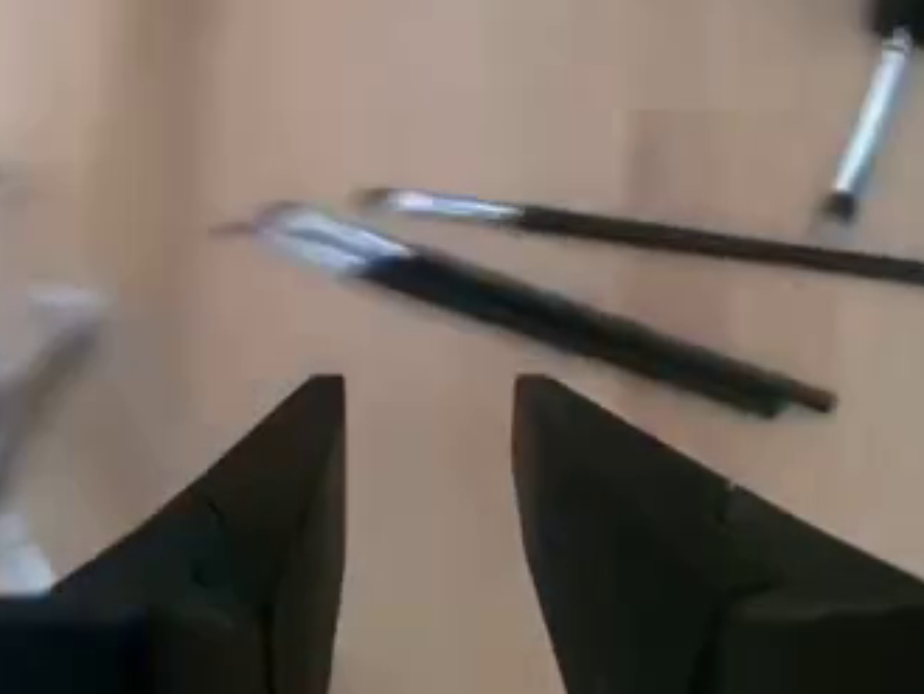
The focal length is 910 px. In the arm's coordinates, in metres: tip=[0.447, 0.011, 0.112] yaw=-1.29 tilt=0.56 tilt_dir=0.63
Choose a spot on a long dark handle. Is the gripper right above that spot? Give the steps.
Long dark handle: at (433, 279)
Spot straight below the gripper: (497, 424)
Offset right in the image ≈ -0.014 m
Offset up in the image ≈ 0.036 m
Image right, in the arm's axes = (cos(yaw), sin(yaw)) = (cos(-1.29), sin(-1.29)) = (0.277, -0.961)
Image up, in the arm's axes = (-sin(yaw), cos(yaw)) = (0.961, 0.277)
Move = offset right · image right + offset up · image up = -0.014 · (0.277, -0.961) + 0.036 · (0.961, 0.277) = (0.031, 0.023) m
New position = tip + move = (0.447, 0.011) + (0.031, 0.023) = (0.478, 0.034) m
Distance to move = √(0.031² + 0.023²) = 0.039 m
Lined up (within 0.02 m)? 0.039 ≥ 0.02, so no
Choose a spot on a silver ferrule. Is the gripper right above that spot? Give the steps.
Silver ferrule: at (894, 54)
Spot straight below the gripper: (497, 424)
Offset right in the image ≈ 0.097 m
Offset up in the image ≈ 0.086 m
Image right, in the arm's axes = (cos(yaw), sin(yaw)) = (cos(-1.29), sin(-1.29)) = (0.277, -0.961)
Image up, in the arm's axes = (-sin(yaw), cos(yaw)) = (0.961, 0.277)
Move = offset right · image right + offset up · image up = 0.097 · (0.277, -0.961) + 0.086 · (0.961, 0.277) = (0.110, -0.069) m
New position = tip + move = (0.447, 0.011) + (0.110, -0.069) = (0.557, -0.058) m
Distance to move = √(0.110² + (-0.069)²) = 0.130 m
Lined up (within 0.02 m)? 0.130 ≥ 0.02, so no
